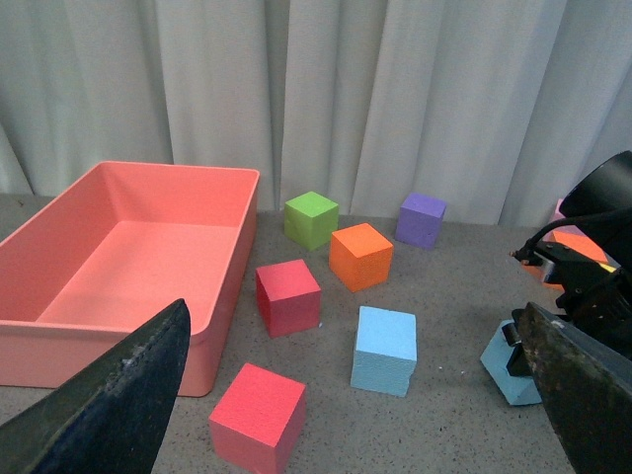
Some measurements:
please estimate depth for the spot at pixel <311, 257>
Answer:
Approximately 59.7 cm.
Work out how far the spot at pixel <91, 38> is from the camera's viewpoint.
Answer:
Approximately 55.4 cm.
So how far away from us is the spot at pixel <33, 32> in this picture?
Answer:
Approximately 57.8 cm.
Give the 3D distance separating the spot at pixel <46, 354> and the spot at pixel <91, 38>.
Answer:
Approximately 44.8 cm.
Camera distance of the spot at pixel <499, 321>?
Answer:
Approximately 50.1 cm.
How far is the spot at pixel <40, 22> from where the picture was taken?
Answer:
Approximately 57.1 cm.
